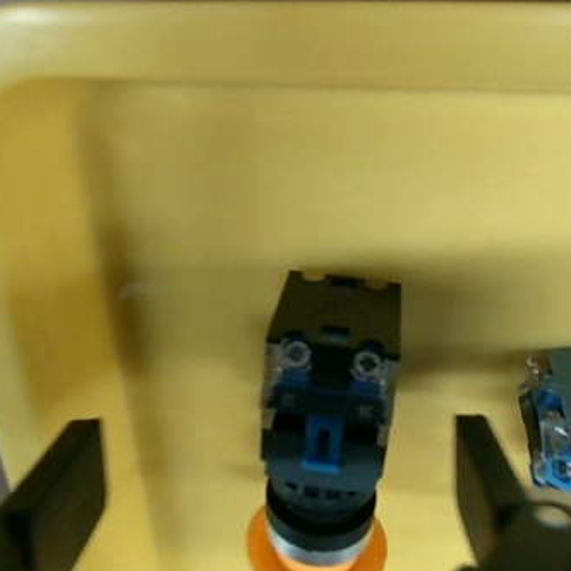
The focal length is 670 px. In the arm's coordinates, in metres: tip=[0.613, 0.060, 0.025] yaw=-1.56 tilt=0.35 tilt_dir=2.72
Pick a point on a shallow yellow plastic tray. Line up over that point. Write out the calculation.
Shallow yellow plastic tray: at (30, 225)
Where the gripper would land: (279, 434)
Offset right in the picture ≈ -0.061 m
Offset up in the picture ≈ 0.049 m
Picture right, in the arm's axes = (cos(yaw), sin(yaw)) = (cos(-1.56), sin(-1.56)) = (0.011, -1.000)
Picture up, in the arm's axes = (-sin(yaw), cos(yaw)) = (1.000, 0.011)
Move = offset right × picture right + offset up × picture up = -0.061 × (0.011, -1.000) + 0.049 × (1.000, 0.011) = (0.048, 0.062) m
New position = tip + move = (0.613, 0.060) + (0.048, 0.062) = (0.661, 0.122) m
Distance to move = √(0.048² + 0.062²) = 0.078 m
Lined up before moving (within 0.02 m)? 0.078 ≥ 0.02, so no
